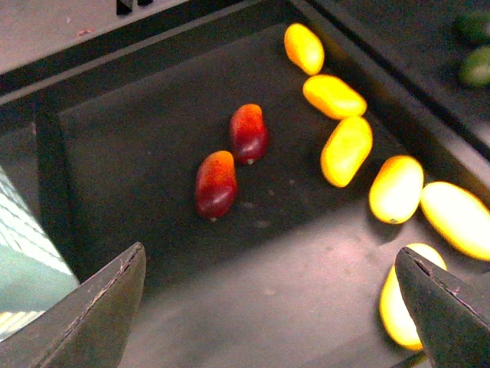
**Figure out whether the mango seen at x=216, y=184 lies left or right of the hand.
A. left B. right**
A

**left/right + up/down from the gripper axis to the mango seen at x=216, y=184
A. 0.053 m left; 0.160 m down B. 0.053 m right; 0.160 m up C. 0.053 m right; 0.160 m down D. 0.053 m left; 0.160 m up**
A

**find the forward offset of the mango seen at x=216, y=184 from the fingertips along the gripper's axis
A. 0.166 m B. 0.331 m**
B

